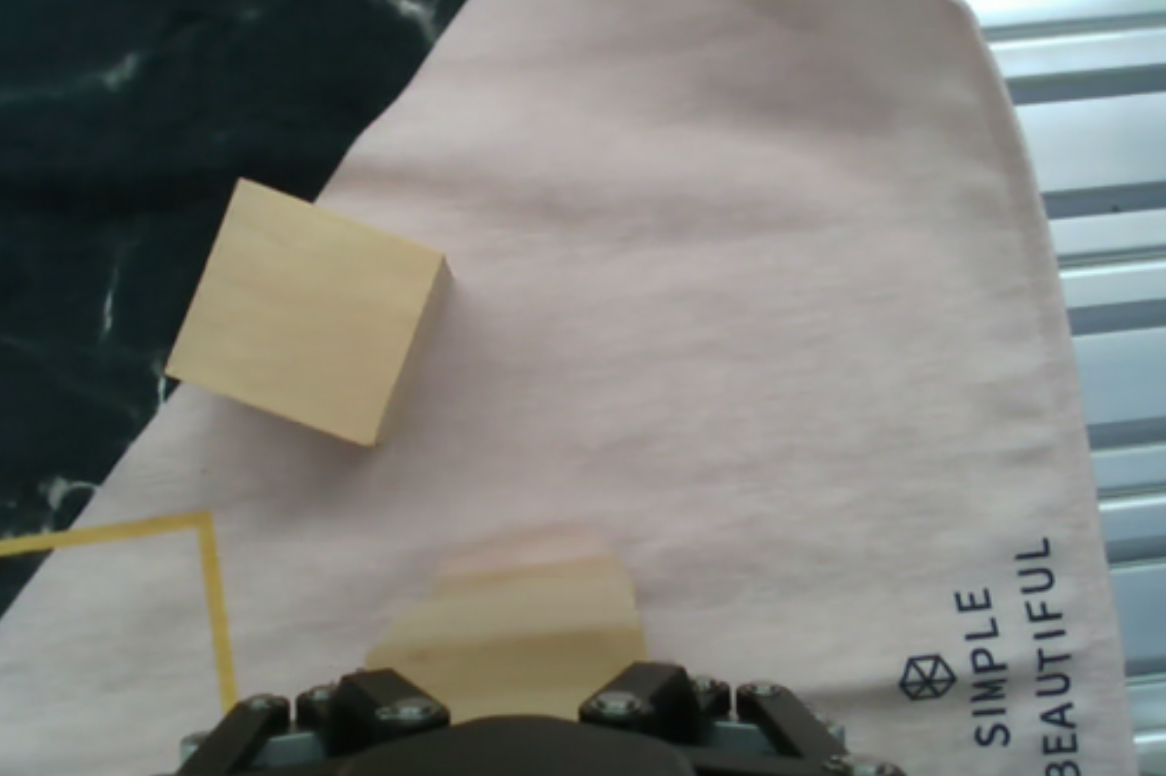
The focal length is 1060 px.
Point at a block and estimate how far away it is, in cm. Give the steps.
Position in the image: (319, 291)
Endpoints: (205, 277), (417, 356)
Span in pixels = sqrt((417 - 205)**2 + (356 - 277)**2) = 226 px
Real span ~ 6.2 cm
Depth = focal length * real span / span in pixels = 1060 * 6.2 / 226 = 29.1 cm
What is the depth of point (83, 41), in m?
0.350
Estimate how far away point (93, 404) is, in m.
0.349
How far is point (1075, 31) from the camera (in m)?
0.363
